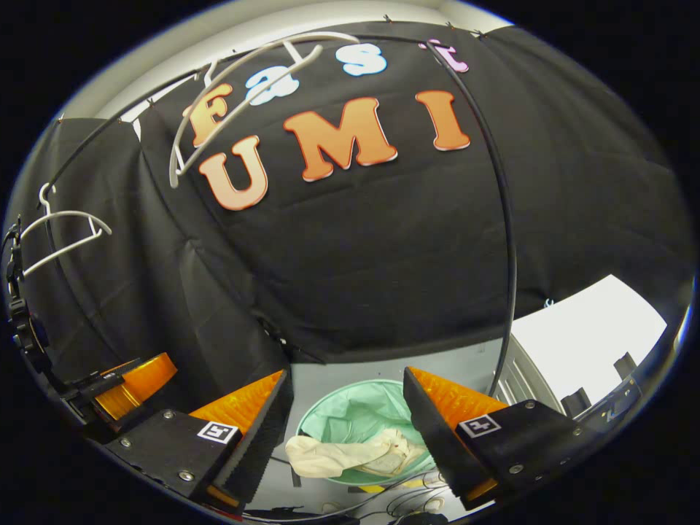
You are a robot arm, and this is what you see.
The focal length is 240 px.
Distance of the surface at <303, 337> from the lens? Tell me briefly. The estimated depth of the surface at <303, 337> from the camera is 1051 millimeters.
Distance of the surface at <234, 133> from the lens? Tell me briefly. The estimated depth of the surface at <234, 133> from the camera is 748 millimeters.
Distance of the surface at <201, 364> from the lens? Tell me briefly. The estimated depth of the surface at <201, 364> from the camera is 819 millimeters.
